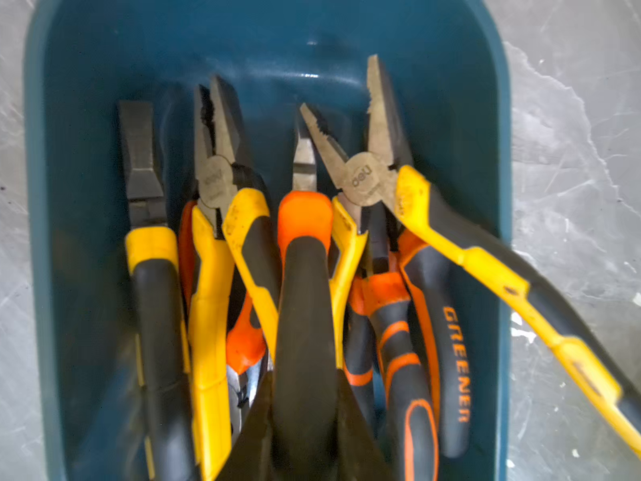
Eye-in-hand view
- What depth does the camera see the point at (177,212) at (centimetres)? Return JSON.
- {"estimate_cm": 13.2}
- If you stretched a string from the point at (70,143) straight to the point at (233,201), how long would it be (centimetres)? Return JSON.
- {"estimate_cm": 5.6}
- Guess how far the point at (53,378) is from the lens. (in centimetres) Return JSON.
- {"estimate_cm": 7.8}
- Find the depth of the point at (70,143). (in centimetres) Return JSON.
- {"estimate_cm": 8.2}
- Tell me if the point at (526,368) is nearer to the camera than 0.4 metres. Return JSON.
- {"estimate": true}
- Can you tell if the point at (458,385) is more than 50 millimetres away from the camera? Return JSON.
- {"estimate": true}
